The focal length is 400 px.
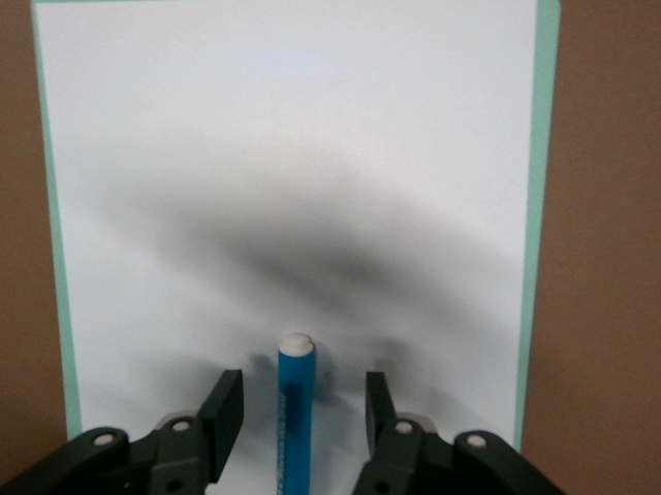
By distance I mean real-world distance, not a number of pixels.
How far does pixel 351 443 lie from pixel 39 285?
168 millimetres

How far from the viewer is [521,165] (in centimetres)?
17.3

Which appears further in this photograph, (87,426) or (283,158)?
(87,426)

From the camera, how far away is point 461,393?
0.188 meters

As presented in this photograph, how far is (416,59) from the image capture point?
0.553 ft

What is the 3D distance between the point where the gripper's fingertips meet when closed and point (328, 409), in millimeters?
33

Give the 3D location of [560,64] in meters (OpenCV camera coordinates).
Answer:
(0.097, -0.079, 0.169)

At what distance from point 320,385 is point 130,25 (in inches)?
7.13

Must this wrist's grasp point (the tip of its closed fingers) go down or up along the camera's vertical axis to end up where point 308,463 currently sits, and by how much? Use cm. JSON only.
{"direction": "down", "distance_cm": 4.1}

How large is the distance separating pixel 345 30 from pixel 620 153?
13.1 centimetres

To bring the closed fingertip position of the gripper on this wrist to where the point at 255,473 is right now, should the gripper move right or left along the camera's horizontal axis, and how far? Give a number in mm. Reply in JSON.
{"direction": "left", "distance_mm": 27}

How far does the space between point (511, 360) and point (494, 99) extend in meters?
0.118

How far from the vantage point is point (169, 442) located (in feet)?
0.355

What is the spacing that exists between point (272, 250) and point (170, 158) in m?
0.061

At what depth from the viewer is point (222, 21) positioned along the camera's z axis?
0.553ft

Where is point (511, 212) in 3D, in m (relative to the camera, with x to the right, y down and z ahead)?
(0.079, -0.016, 0.176)

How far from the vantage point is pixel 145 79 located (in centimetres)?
17.3

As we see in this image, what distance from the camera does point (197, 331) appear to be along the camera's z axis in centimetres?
18.7

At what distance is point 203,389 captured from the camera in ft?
0.627

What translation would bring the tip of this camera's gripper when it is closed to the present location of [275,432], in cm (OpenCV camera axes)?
(-1.7, 2.9, 2.9)

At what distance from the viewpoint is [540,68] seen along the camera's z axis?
0.551 ft

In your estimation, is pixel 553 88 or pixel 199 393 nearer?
pixel 553 88

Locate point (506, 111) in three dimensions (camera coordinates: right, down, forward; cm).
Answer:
(7.5, -5.9, 17.0)

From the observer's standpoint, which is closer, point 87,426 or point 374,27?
point 374,27

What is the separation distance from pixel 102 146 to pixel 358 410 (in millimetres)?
169
